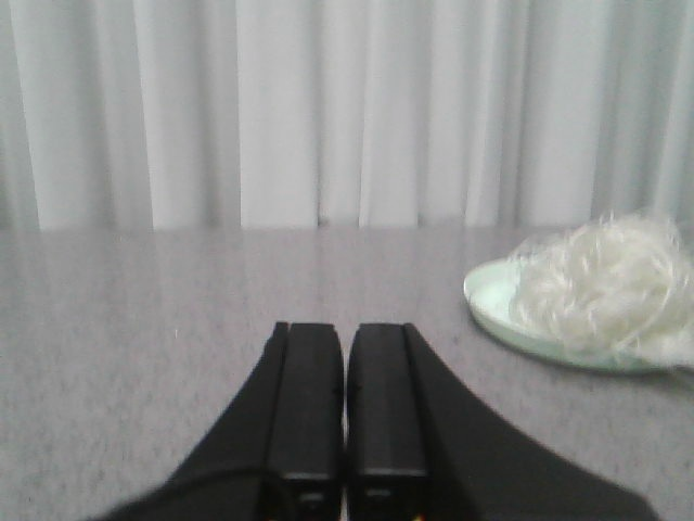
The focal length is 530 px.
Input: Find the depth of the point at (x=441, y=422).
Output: 3.0 inches
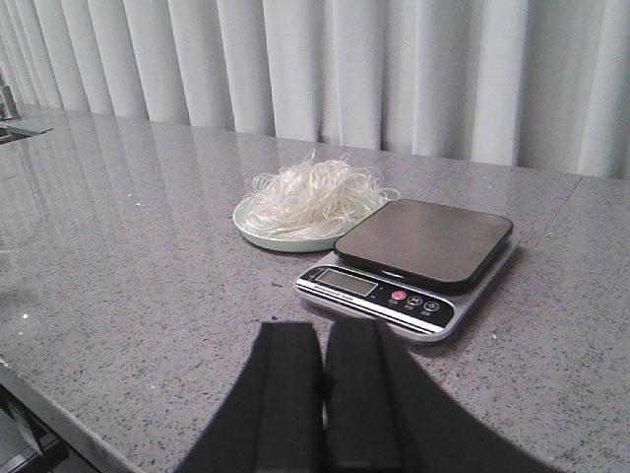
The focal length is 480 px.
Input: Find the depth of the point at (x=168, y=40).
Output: 43.5 inches
